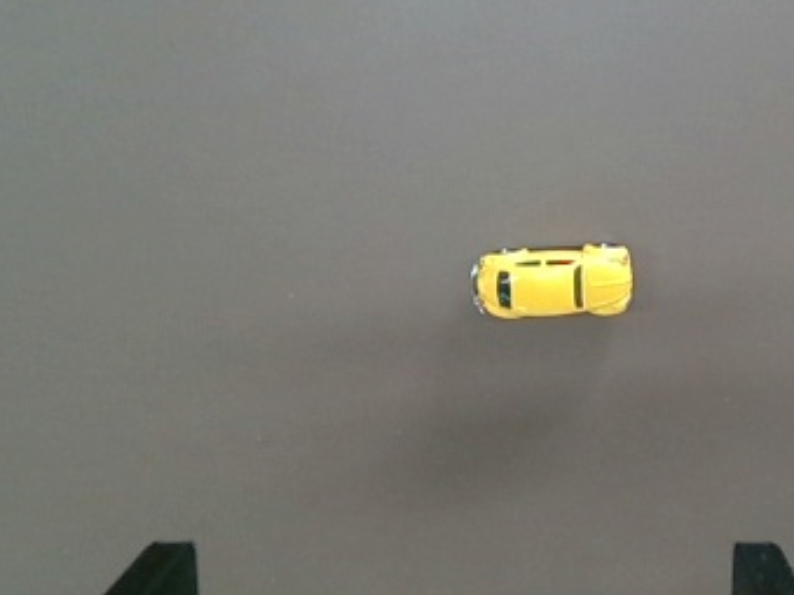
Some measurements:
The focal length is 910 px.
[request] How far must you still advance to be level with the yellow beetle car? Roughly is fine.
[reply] Around 44 centimetres.
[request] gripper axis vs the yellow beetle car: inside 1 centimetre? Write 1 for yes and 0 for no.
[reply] 0
